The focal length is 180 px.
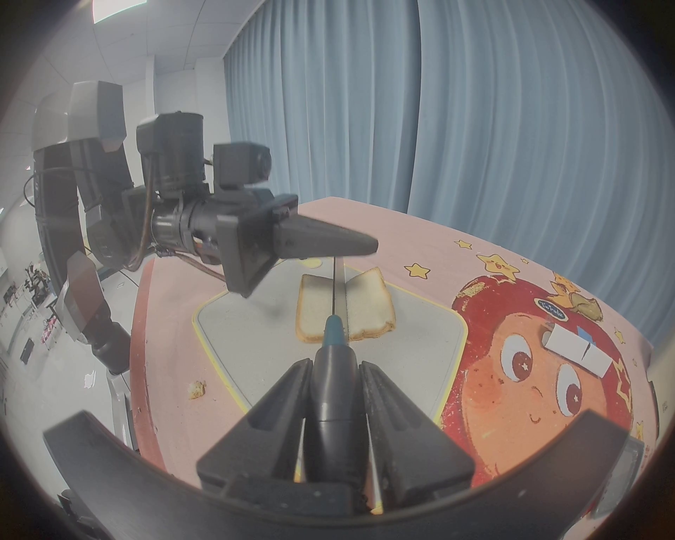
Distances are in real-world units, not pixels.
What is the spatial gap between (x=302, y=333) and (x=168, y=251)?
0.483 ft

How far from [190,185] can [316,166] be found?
1.357 meters

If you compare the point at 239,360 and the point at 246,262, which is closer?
the point at 246,262

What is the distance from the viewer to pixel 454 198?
70.7 centimetres

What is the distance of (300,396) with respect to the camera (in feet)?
0.208

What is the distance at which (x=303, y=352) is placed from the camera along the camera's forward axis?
149mm

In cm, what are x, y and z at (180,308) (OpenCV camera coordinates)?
(-20.7, 5.2, 19.3)

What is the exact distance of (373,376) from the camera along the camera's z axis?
0.074 m

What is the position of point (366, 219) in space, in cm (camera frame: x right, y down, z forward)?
(6.9, -11.7, 41.8)

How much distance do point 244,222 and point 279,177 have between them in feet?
6.305

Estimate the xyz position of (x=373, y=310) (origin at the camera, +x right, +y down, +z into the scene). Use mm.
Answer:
(34, 39, 168)

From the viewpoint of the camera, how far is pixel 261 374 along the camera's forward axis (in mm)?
133

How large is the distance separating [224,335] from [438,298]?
0.242m

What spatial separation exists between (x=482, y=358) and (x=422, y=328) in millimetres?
67

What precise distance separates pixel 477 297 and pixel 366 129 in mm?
1066

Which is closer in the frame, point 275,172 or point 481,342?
point 481,342

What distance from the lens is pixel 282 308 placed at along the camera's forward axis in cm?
19.3

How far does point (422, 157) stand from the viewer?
2.319 ft

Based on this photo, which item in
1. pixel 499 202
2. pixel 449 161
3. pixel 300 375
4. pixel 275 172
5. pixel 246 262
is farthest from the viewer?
pixel 275 172

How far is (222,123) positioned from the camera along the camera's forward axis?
2.045m

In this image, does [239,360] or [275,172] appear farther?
[275,172]

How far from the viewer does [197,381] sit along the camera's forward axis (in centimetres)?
12.2

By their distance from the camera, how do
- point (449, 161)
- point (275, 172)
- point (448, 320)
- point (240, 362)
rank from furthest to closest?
point (275, 172)
point (449, 161)
point (448, 320)
point (240, 362)
